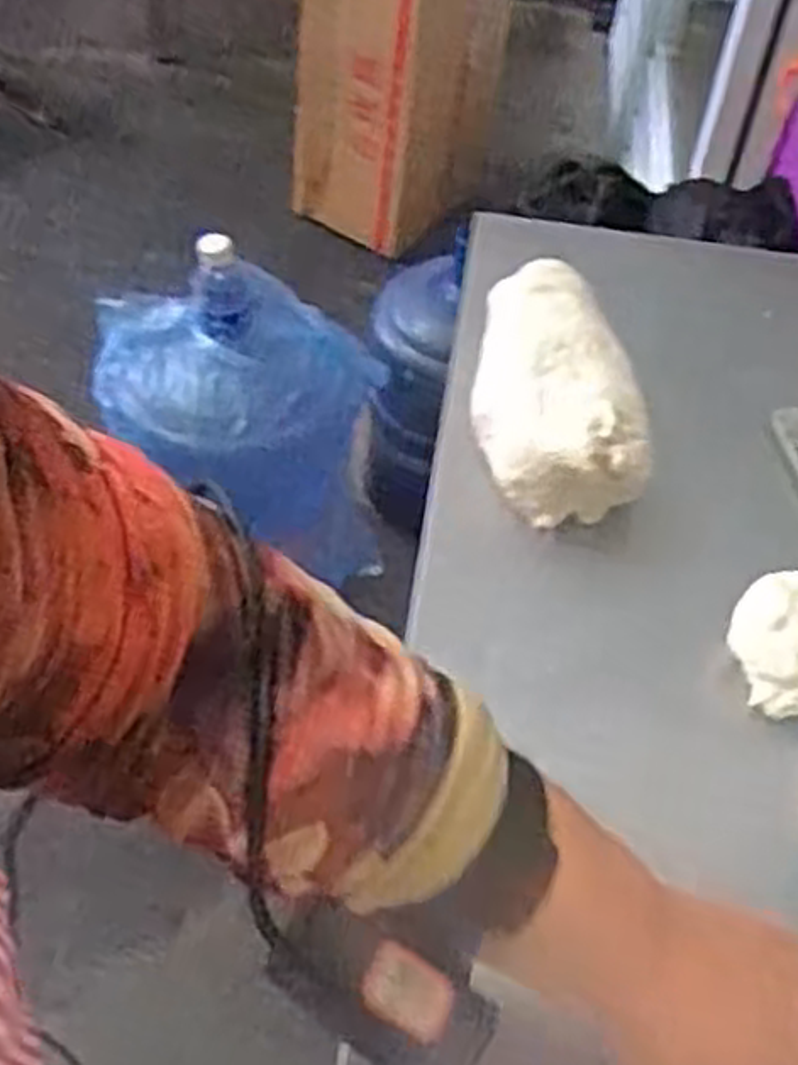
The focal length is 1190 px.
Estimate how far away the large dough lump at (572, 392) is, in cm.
70.6
